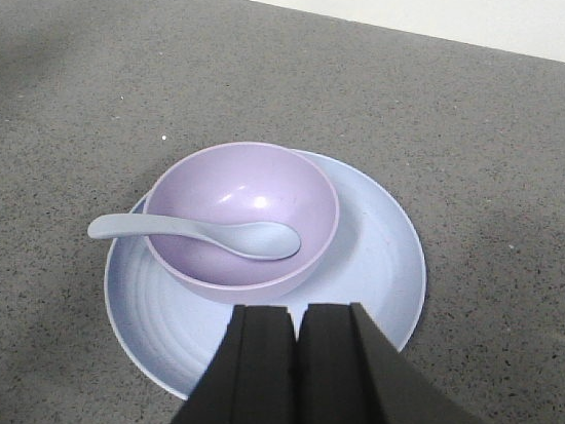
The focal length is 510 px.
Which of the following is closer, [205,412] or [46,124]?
[205,412]

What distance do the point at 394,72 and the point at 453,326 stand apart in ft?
1.022

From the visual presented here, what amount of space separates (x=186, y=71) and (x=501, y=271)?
37.7 centimetres

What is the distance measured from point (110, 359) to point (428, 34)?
1.640 ft

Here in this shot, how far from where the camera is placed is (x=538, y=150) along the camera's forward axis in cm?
47.3

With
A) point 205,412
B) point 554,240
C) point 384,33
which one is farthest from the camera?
point 384,33

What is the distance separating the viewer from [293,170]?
38.8 cm

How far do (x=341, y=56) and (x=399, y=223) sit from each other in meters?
0.271

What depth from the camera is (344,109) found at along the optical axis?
0.513m

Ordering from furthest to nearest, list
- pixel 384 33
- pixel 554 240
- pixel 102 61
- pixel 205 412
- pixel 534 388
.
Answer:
pixel 384 33 → pixel 102 61 → pixel 554 240 → pixel 534 388 → pixel 205 412

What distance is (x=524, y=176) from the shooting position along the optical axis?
1.477 ft

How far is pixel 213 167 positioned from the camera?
0.391 m

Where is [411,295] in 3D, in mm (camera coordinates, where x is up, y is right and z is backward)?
(-56, 86, -341)

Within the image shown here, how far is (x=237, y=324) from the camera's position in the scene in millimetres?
103

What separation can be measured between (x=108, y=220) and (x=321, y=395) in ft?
0.865

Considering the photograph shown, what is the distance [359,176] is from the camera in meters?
0.409

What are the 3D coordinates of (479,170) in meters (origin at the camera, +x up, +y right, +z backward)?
(0.037, 0.176, -0.454)

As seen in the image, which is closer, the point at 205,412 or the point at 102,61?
the point at 205,412

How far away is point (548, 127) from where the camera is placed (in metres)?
0.495

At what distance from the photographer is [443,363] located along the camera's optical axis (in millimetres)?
334

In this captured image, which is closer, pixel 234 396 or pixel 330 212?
pixel 234 396

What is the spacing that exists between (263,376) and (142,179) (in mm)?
386

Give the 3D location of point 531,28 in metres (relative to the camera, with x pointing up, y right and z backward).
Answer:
(0.203, 0.274, -0.558)
